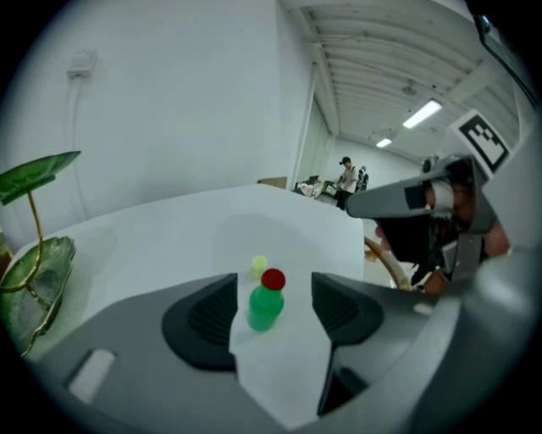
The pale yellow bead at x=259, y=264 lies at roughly 17.1 centimetres from the camera.
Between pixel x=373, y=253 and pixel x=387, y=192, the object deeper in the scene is pixel x=373, y=253.
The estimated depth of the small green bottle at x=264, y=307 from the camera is 9.2 centimetres.
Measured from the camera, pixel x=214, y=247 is 22.7 centimetres away.
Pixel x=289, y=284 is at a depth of 18.1 centimetres.
